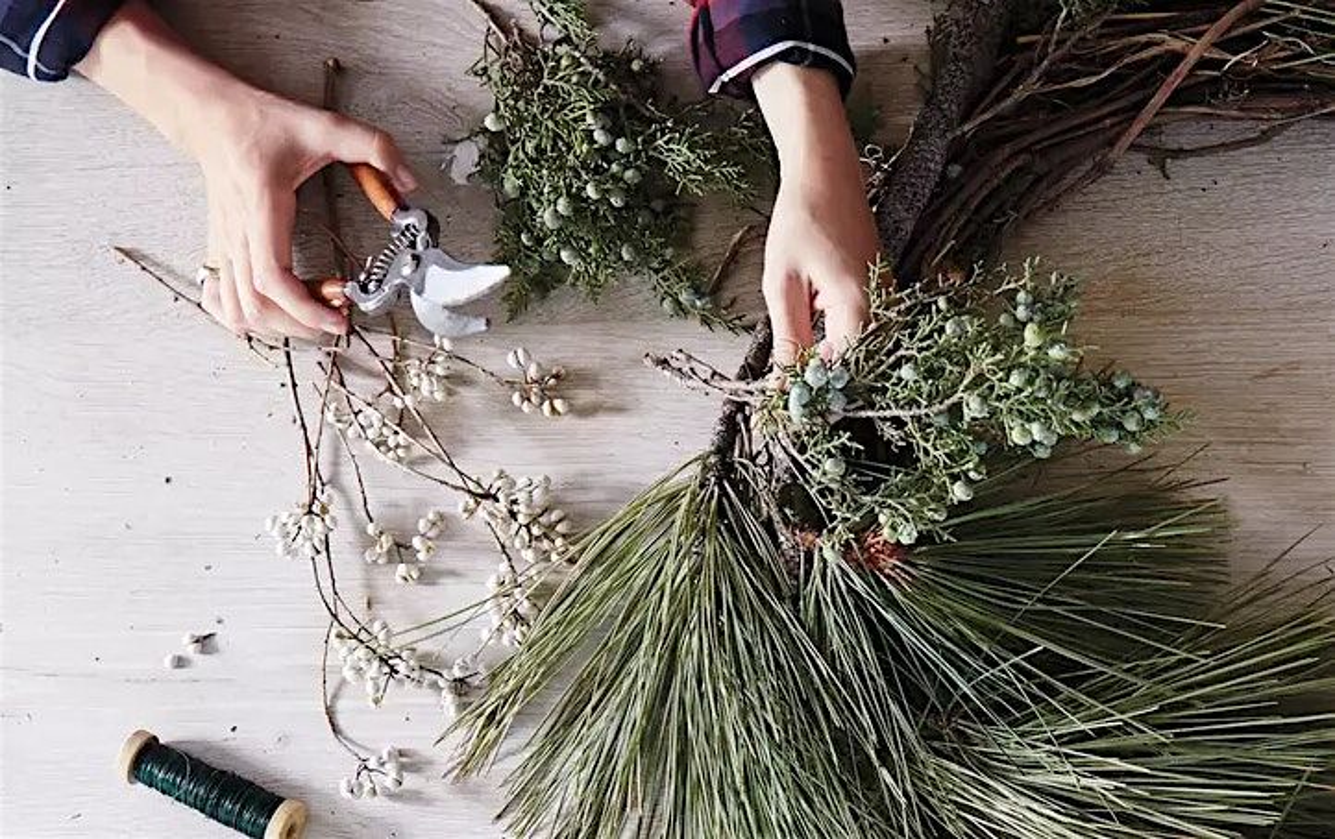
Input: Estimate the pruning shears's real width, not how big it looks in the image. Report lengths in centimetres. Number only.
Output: 7
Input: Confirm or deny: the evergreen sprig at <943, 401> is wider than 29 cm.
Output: no
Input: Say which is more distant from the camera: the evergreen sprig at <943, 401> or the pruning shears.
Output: pruning shears
